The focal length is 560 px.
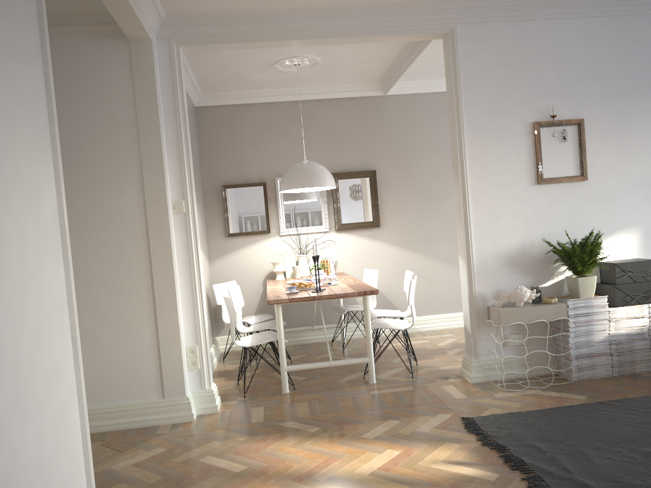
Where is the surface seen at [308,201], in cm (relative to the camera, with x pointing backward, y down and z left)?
(-621, -56, 19)

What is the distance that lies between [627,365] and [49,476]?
12.8 feet

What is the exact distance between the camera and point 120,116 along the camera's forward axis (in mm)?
3801

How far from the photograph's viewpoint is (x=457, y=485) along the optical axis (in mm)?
2625

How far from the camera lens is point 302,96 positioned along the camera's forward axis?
241 inches

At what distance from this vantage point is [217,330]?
615 centimetres

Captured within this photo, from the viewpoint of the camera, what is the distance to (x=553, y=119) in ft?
13.9

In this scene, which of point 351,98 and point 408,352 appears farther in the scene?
point 351,98

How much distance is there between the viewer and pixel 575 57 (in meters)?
4.26

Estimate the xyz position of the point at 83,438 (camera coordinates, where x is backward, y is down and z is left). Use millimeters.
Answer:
(-1830, 601, 785)

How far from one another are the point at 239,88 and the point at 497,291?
341 centimetres

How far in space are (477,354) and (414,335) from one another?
1.96m

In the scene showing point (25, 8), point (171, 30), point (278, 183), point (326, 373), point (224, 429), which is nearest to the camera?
point (25, 8)

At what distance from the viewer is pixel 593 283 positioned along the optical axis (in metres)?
4.07

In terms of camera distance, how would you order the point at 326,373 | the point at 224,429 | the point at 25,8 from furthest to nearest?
the point at 326,373 → the point at 224,429 → the point at 25,8

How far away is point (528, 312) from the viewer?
156 inches

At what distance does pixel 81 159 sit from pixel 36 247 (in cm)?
241

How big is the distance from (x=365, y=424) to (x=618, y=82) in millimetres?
3184

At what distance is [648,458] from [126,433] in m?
3.07

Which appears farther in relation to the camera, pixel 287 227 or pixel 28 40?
pixel 287 227

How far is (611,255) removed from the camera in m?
4.34

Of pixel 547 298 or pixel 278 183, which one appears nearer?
pixel 547 298

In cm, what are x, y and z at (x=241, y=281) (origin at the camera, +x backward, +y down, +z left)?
(-617, 31, 92)
